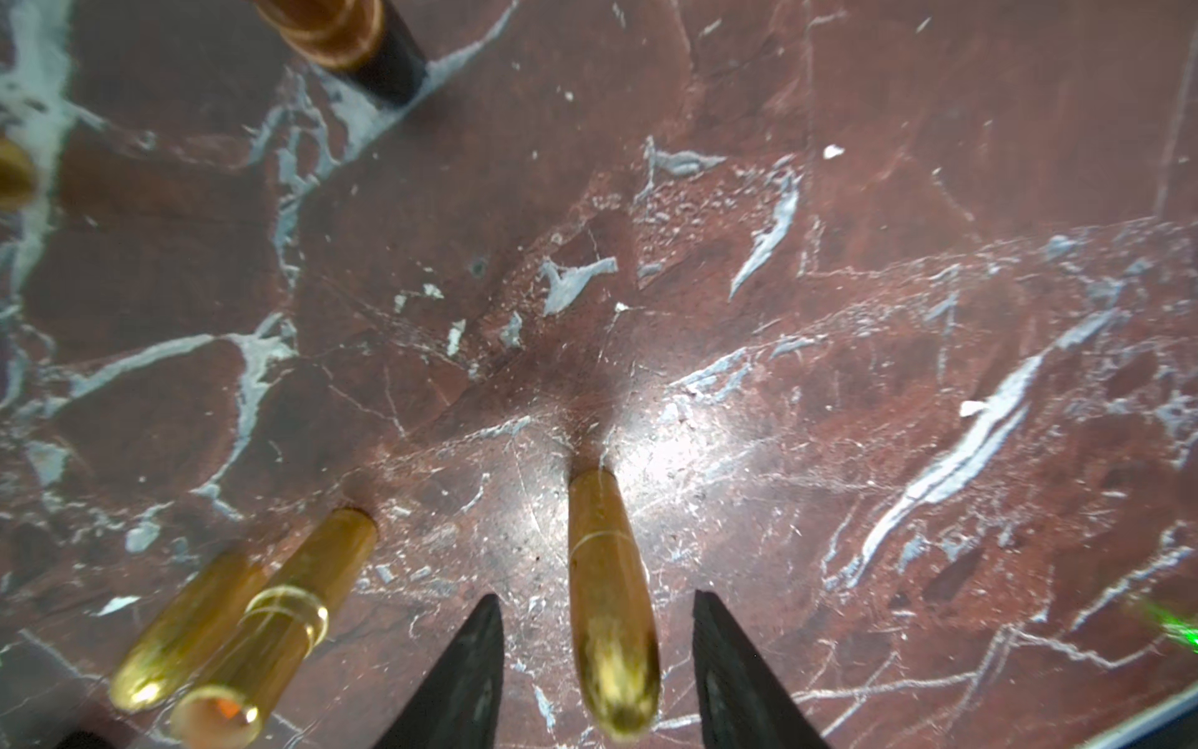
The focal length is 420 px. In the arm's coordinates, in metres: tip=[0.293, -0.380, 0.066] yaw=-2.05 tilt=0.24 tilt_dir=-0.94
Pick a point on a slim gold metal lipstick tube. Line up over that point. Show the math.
Slim gold metal lipstick tube: pixel (610, 585)
Going straight down, the gripper lands at: (598, 609)
Error right in the picture ≈ 0.003 m
Error up in the picture ≈ 0.006 m
Picture right, in the arm's axes = (cos(yaw), sin(yaw)) = (cos(-2.05), sin(-2.05)) = (-0.461, -0.887)
Picture up, in the arm's axes = (-sin(yaw), cos(yaw)) = (0.887, -0.461)
Move = error right * picture right + error up * picture up = 0.003 * (-0.461, -0.887) + 0.006 * (0.887, -0.461) = (0.004, -0.005) m
Target = tip + move = (0.293, -0.380) + (0.004, -0.005) = (0.297, -0.385) m
Length of the move = sqrt(0.004^2 + (-0.005)^2) = 0.006 m
Lined up before the move (within 0.02 m)? 0.006 < 0.02, so yes
